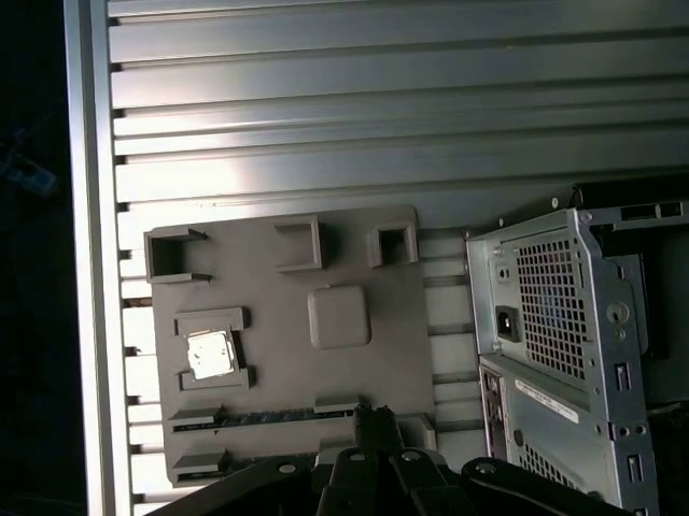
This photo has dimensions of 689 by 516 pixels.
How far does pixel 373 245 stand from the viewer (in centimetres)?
31.8

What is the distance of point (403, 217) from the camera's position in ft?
1.141

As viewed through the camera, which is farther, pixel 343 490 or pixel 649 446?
pixel 649 446

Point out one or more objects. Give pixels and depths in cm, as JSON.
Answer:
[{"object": "ribbed tabletop", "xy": [323, 106], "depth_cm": 35.6}, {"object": "cpu", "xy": [210, 356], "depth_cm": 32.9}, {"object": "grey fixture plate", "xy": [270, 372], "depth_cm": 34.1}]

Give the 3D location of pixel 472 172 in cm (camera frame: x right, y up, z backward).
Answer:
(10.8, 7.8, -35.3)

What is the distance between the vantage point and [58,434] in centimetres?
115.0

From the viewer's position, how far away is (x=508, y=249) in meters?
0.296

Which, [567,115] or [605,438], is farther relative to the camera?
[567,115]

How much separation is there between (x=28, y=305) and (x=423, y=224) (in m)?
1.230

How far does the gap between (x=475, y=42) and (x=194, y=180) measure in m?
0.263

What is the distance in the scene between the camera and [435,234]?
0.352m

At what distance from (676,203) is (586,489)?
138mm

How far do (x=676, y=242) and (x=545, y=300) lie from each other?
74 millimetres

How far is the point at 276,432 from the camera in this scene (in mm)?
338

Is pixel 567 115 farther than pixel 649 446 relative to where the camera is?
Yes

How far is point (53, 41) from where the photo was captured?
3.898ft

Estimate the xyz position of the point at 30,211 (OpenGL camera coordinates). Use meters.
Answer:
(-0.855, 0.151, -1.157)

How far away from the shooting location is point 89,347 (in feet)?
1.138
